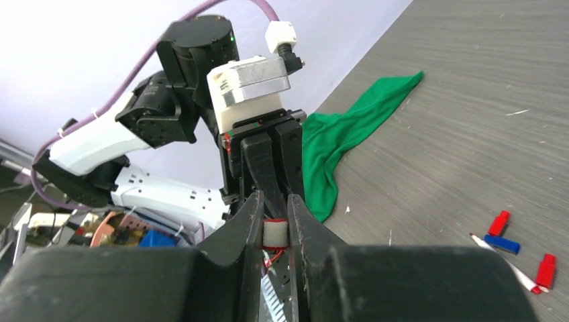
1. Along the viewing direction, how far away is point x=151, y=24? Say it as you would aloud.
Sixty-two centimetres
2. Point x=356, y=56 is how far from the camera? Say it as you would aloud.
Eighty-two centimetres
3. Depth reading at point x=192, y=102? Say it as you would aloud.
Thirty-one centimetres
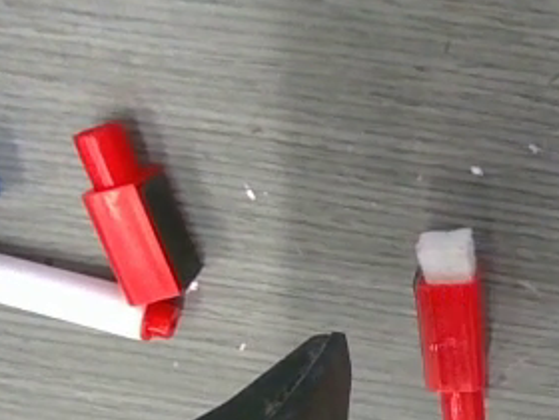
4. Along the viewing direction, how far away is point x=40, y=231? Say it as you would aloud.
Nineteen centimetres
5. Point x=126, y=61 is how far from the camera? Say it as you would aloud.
Seventeen centimetres
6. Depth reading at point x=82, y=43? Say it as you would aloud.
Seventeen centimetres
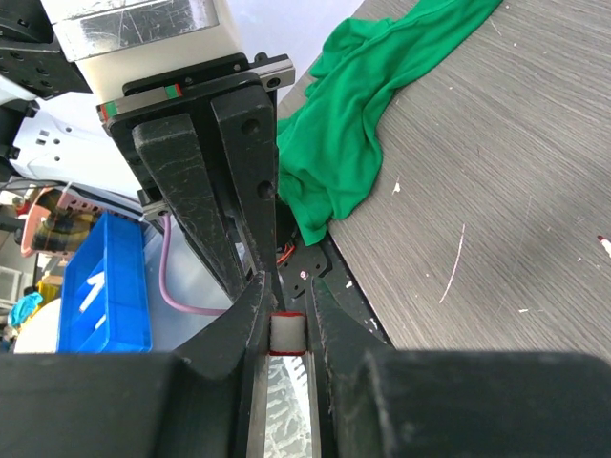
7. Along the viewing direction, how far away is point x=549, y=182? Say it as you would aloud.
Thirty-six centimetres
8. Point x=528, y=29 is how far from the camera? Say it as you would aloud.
Forty-three centimetres
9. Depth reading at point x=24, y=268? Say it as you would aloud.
Four hundred forty-seven centimetres
